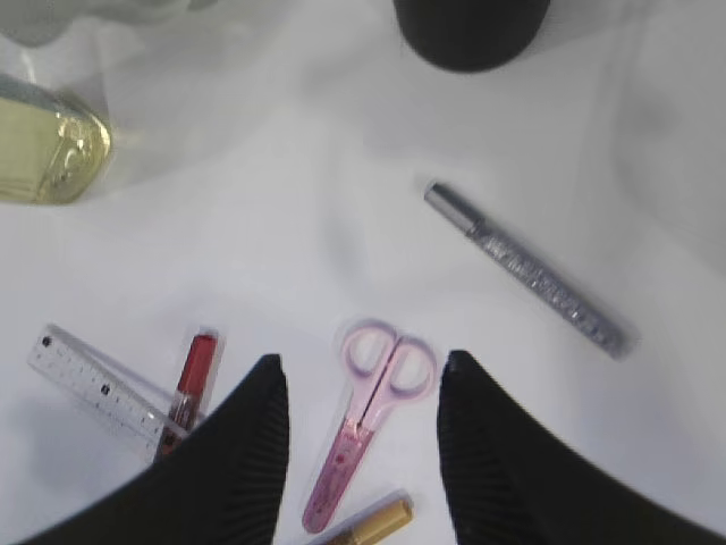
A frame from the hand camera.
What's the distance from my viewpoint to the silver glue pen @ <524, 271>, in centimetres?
29.0 centimetres.
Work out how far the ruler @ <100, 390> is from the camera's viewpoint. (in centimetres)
33.1 centimetres.
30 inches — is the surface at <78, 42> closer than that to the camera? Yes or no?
Yes.
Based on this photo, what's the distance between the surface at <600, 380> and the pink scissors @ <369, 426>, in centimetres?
12.5 centimetres.
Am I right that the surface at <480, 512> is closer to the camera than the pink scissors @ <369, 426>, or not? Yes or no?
Yes.
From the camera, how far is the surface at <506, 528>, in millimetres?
73 millimetres.
